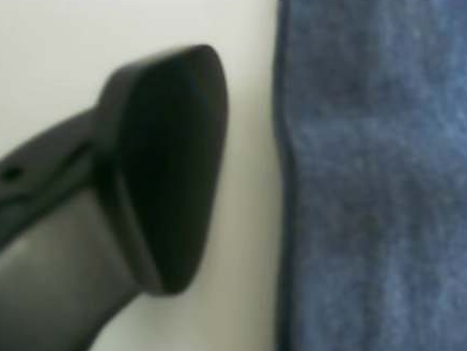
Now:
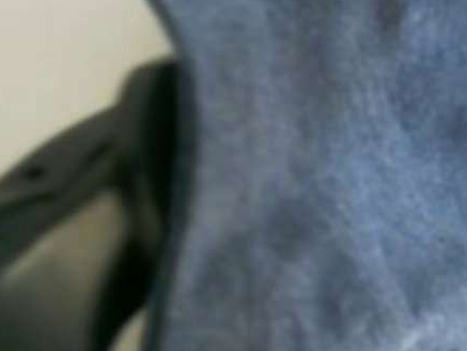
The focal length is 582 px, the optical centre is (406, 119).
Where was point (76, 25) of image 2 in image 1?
out of view
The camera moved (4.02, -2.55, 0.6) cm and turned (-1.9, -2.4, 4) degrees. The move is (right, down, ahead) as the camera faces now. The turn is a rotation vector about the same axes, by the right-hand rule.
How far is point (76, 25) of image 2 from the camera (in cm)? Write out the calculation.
In image 1: out of view, so can't triangulate
Depth ≈ 12.2 cm
